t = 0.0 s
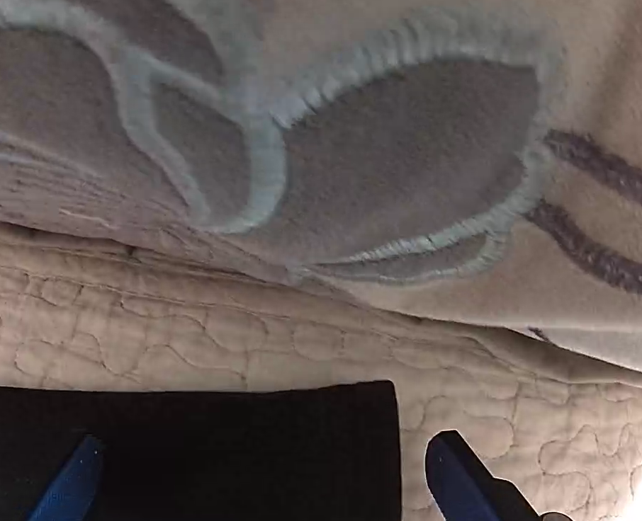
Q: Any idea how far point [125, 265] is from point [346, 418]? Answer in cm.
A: 9.2 cm.
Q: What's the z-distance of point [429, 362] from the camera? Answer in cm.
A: 13.9 cm.
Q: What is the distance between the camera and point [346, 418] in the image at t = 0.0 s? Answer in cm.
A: 12.7 cm.
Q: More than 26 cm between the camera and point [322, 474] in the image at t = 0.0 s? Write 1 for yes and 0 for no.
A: 0
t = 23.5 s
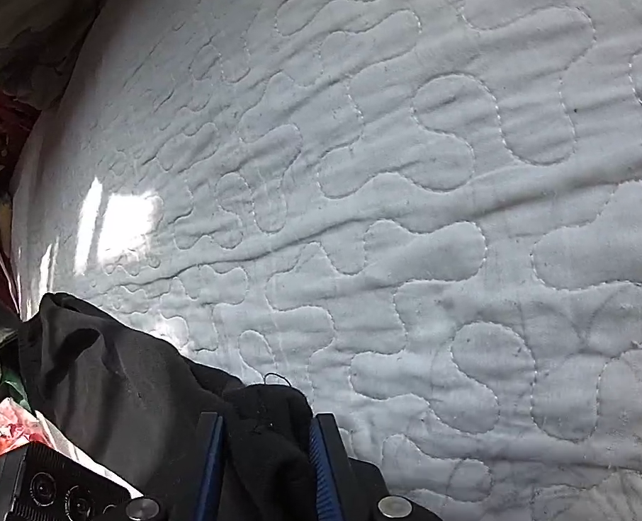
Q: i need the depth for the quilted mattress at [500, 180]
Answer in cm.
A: 10.2 cm.
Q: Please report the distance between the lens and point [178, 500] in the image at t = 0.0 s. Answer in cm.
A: 10.6 cm.
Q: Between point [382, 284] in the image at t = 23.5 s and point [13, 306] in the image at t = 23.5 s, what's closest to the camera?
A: Point [382, 284] in the image at t = 23.5 s.
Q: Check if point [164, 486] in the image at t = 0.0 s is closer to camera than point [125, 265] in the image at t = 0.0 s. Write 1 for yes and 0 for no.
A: 1
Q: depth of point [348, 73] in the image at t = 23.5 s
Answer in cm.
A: 13.3 cm.
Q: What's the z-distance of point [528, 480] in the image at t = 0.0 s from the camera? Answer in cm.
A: 12.2 cm.
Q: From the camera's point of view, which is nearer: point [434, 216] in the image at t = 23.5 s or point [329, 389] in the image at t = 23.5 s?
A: Point [434, 216] in the image at t = 23.5 s.
